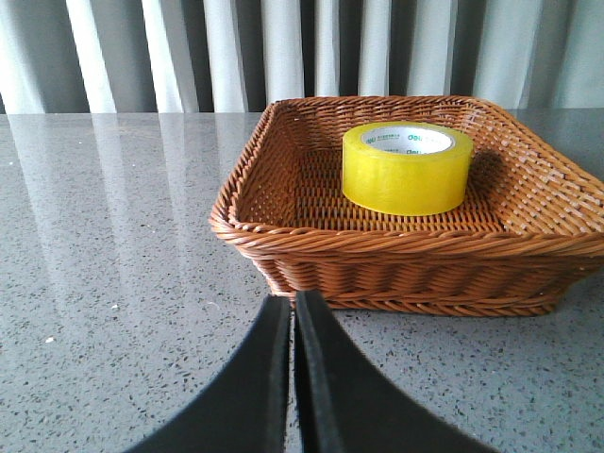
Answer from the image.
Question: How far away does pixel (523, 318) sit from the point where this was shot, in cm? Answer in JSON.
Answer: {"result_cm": 28.8}

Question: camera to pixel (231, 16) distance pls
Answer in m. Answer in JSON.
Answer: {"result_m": 0.708}

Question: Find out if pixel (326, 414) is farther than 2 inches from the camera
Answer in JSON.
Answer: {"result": true}

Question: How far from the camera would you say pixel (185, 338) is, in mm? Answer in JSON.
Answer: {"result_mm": 280}

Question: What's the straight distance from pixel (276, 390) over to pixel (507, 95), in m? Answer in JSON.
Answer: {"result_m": 0.771}

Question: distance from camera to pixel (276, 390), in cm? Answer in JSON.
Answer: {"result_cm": 7.2}

